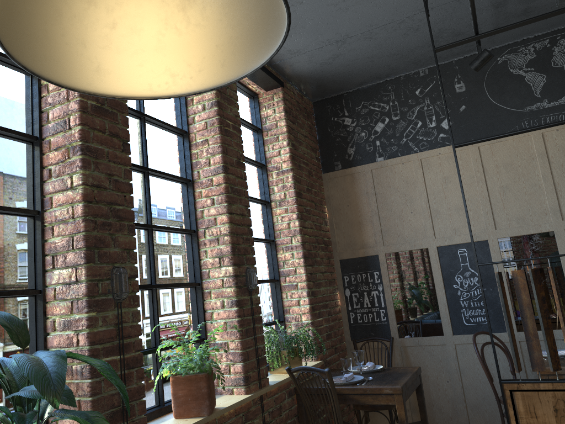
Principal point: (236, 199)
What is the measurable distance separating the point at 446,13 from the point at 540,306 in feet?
7.60

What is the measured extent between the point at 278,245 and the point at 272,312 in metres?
0.57

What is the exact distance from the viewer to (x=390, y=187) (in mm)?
4601

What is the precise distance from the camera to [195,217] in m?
3.20

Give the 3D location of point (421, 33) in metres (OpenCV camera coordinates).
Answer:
(1.50, -1.35, 3.95)

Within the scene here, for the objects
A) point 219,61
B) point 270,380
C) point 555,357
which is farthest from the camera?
point 270,380

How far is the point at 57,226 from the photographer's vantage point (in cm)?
208

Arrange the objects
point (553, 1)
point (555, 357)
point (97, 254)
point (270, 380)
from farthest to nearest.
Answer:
point (553, 1), point (270, 380), point (555, 357), point (97, 254)

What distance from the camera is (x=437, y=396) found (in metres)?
4.18

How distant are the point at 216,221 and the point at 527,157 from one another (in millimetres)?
2785

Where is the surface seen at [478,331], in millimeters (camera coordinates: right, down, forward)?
(2042, 1111, 4093)

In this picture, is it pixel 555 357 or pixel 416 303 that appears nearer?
pixel 555 357

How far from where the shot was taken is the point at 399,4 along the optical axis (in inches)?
138

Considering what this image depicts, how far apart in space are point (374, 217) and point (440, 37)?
1.67 meters

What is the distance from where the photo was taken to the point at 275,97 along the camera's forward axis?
14.5 feet

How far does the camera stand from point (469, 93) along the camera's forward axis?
438 cm

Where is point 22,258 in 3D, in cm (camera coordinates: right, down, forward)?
(-90, 25, 205)

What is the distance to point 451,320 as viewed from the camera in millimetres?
4203

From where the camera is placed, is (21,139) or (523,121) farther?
(523,121)

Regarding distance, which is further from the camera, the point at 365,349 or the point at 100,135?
the point at 365,349

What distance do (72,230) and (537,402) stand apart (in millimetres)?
2363

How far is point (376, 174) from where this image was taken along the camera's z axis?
468 centimetres

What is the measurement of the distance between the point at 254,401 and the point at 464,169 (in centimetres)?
278
